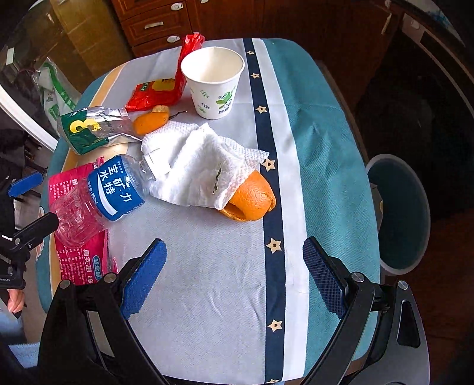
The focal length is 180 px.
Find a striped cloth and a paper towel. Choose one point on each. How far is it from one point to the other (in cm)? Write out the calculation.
Striped cloth: pixel (207, 281), depth ≈ 17.1 cm
Paper towel: pixel (195, 168), depth ≈ 20.5 cm
Offset across the image ≈ 11.9 cm
Depth offset = 20.5 - 17.1 = 3.4 cm
Straight-line distance = √(offset across the image² + depth offset²) = √(11.9² + 3.4²) = 12.4 cm
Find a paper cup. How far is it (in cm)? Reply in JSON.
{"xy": [213, 83], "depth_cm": 15.8}
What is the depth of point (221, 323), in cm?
15.5
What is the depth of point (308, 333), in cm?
14.4
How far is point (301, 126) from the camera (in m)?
0.225
